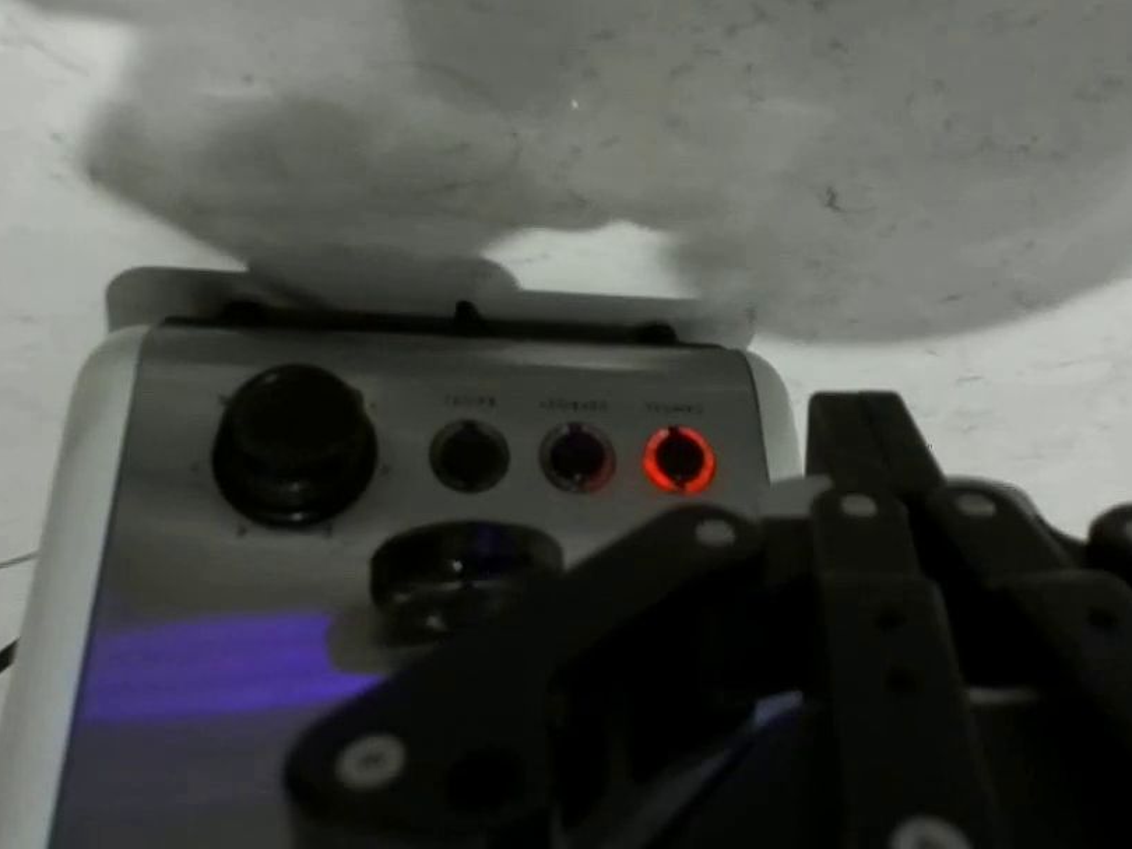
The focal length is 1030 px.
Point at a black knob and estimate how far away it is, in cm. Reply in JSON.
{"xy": [294, 441], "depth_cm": 18.8}
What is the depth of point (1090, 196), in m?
0.24
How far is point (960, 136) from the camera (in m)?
0.21
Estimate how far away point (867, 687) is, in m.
0.09
